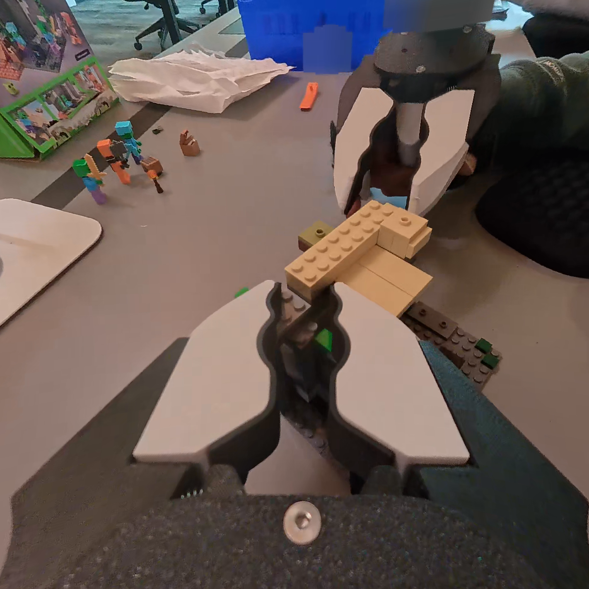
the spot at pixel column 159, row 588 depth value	41 millimetres
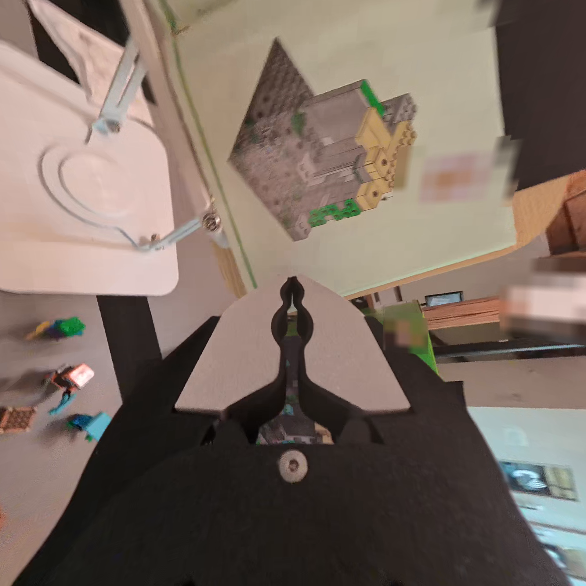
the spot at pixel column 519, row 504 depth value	3549 millimetres
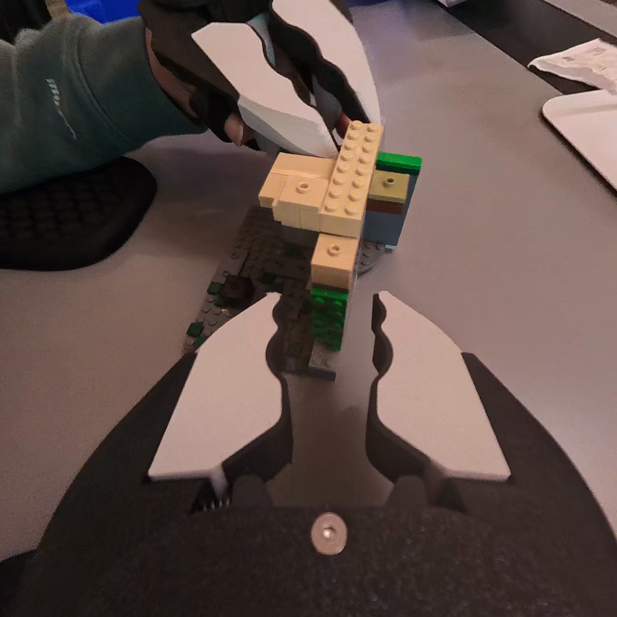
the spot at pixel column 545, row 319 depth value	188 millimetres
